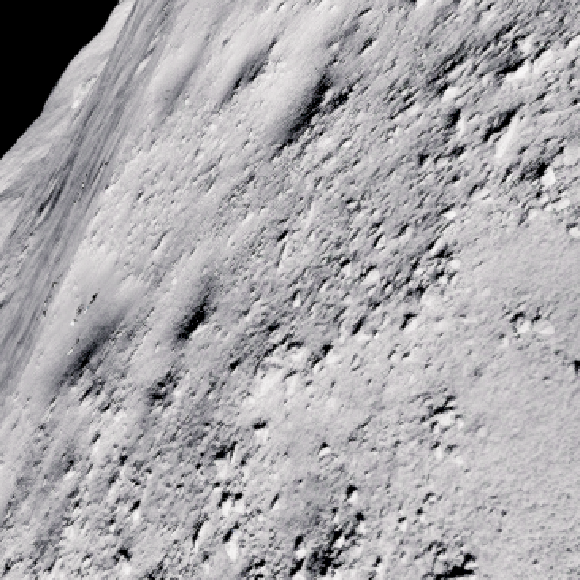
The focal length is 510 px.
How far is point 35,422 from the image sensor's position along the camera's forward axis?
3991 mm

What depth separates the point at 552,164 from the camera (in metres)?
1.54

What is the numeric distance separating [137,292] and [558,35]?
2.86 metres

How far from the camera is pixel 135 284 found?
3621 mm

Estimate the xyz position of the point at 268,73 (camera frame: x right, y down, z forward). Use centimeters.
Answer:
(-16, -156, 345)

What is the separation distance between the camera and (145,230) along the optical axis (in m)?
3.98

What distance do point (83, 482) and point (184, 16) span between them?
472 cm

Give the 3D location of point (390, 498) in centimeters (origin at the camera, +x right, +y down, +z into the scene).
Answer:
(28, 57, 150)

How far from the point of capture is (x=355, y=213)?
7.04 feet

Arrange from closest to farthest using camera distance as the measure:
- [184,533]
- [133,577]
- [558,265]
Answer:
[558,265] → [184,533] → [133,577]

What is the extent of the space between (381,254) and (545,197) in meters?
0.61

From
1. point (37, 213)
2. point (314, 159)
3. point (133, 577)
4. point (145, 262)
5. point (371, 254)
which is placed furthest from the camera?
point (37, 213)

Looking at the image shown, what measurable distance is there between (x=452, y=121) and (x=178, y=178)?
248cm

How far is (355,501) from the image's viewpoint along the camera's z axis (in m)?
1.58

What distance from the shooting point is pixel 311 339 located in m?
2.00

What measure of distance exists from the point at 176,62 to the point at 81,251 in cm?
211

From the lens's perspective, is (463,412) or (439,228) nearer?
(463,412)

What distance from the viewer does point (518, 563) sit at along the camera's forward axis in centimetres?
121

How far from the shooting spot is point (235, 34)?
13.6 feet

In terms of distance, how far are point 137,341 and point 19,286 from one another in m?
13.8

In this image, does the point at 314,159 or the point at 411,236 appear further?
the point at 314,159

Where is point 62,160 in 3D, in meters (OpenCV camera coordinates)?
(-9.15, -5.28, 19.89)

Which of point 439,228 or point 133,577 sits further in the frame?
point 133,577
